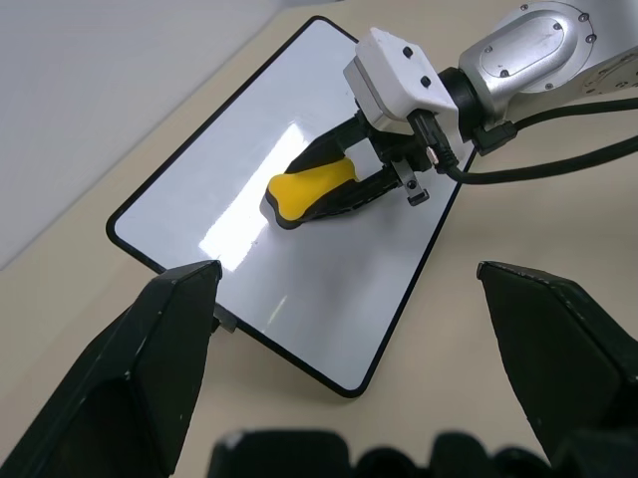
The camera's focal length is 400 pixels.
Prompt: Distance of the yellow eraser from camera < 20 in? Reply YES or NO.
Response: YES

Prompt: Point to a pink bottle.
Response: not in the image

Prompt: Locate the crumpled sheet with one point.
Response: not in the image

